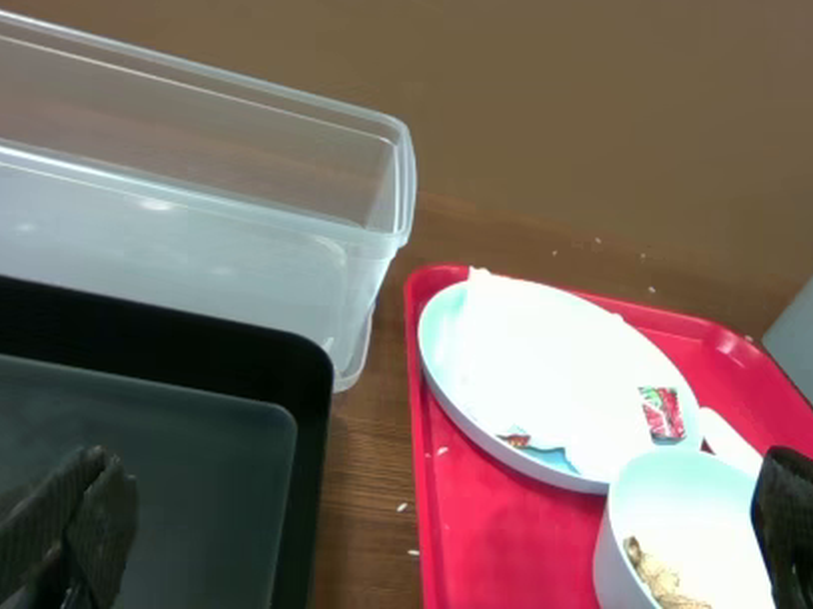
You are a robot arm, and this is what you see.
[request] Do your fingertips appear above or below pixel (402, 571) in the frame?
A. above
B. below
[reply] A
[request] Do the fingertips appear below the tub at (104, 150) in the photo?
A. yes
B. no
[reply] A
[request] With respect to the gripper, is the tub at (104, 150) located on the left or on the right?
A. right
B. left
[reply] B
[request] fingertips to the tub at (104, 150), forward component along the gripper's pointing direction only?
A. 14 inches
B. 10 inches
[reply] A
